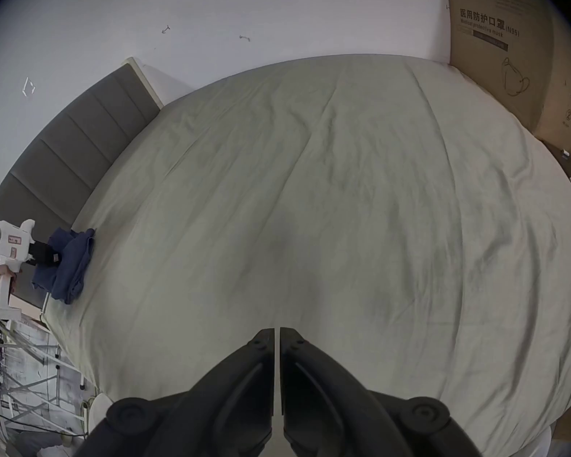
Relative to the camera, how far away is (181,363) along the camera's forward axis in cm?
16.7

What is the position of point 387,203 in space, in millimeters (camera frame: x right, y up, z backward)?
(116, 31, -218)

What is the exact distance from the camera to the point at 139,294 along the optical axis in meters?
0.23

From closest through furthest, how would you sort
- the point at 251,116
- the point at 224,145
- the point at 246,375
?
the point at 246,375 → the point at 224,145 → the point at 251,116

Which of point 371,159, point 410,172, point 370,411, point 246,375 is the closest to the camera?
point 370,411

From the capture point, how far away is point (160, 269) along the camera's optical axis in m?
0.24

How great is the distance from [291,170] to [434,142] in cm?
23.8

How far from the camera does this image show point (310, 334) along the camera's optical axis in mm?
163

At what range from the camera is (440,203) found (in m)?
0.20

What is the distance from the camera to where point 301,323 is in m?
0.17

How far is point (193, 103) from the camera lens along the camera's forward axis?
67.6 cm

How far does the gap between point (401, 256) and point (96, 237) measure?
1.918 feet

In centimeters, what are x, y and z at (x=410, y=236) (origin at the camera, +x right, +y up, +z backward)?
(13.0, -0.6, -19.0)

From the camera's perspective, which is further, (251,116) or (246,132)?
(251,116)

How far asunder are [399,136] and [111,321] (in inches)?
20.90

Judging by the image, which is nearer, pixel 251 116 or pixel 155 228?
pixel 155 228

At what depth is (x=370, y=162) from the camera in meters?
0.26

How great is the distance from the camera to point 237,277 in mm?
210

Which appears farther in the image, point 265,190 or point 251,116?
point 251,116

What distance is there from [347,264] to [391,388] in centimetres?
12.2

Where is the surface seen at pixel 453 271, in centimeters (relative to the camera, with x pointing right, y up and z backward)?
(16.8, -3.8, -15.8)

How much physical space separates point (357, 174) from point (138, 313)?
0.34 metres

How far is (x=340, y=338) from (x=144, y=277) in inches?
10.38
